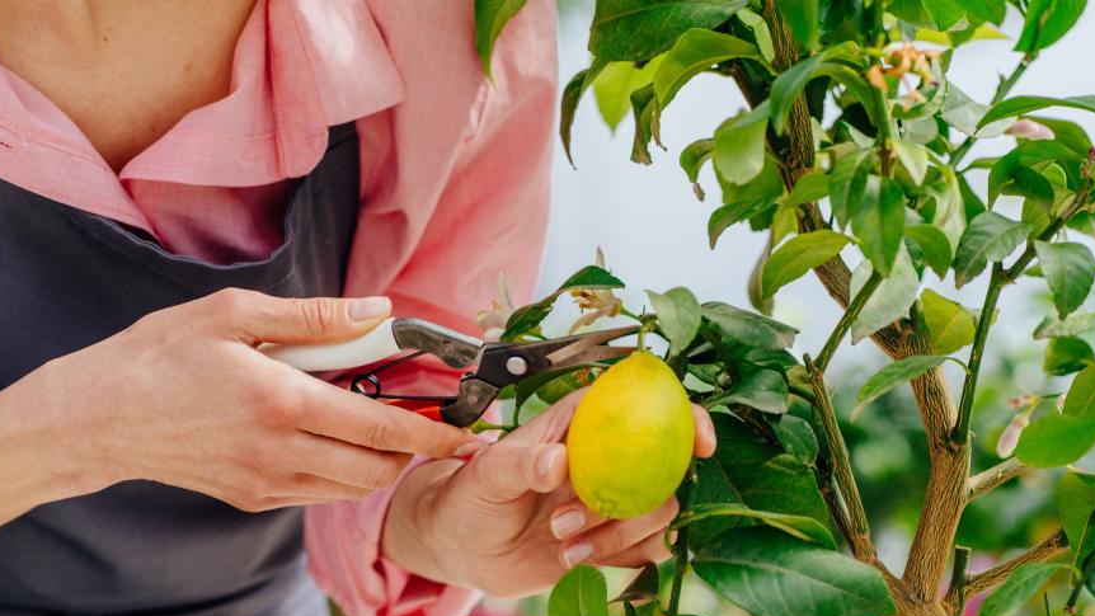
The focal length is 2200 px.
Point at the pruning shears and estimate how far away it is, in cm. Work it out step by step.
Pixel: (452, 353)
Edge pixels: (261, 351), (630, 351)
Apparent size = 630 - 261 = 369 px
Physical size: about 16.9 cm
Distance from the camera = focal length * physical size / apparent size = 2200 * 16.9 / 369 = 100.8 cm
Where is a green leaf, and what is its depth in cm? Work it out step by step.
Pixel: (793, 582)
Edge pixels: (699, 555), (893, 610)
Apparent size = sqrt((893 - 699)^2 + (610 - 555)^2) = 202 px
Physical size: about 8.3 cm
Distance from the camera = focal length * physical size / apparent size = 2200 * 8.3 / 202 = 90.4 cm
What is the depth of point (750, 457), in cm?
96.4
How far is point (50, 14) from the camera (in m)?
1.09
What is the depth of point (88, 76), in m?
1.10
